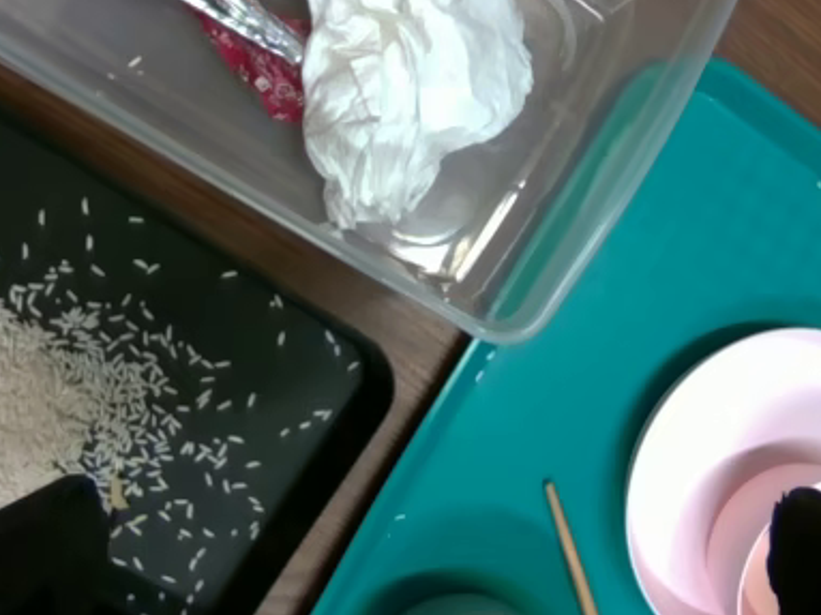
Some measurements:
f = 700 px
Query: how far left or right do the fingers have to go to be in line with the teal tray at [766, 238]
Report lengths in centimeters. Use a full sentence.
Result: Laterally, the teal tray at [766, 238] lies away from the gripper tips by 18.0 centimeters right.
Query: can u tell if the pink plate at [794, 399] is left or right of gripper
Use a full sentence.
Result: Horizontally, the pink plate at [794, 399] is offset from the gripper to the right.
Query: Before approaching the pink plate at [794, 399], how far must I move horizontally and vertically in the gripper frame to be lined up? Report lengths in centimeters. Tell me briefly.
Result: Move the gripper 19.6 centimeters right and 16.2 centimeters down.
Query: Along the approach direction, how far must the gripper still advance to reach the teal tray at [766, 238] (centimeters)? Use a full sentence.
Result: The forward offset of the teal tray at [766, 238] from the gripper's fingertips along the tool axis is 28.4 centimeters.
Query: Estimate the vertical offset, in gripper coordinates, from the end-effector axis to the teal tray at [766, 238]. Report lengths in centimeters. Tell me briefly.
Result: You'd move 8.2 centimeters down.
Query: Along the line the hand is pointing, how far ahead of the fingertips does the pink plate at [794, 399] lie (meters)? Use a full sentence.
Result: The fingertips would draw even with the pink plate at [794, 399] after a forward move of 0.245 meters.
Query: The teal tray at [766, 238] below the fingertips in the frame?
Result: No.
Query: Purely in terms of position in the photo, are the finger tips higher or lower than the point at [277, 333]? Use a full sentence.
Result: In the photo, the finger tips appear lower than the point at [277, 333].
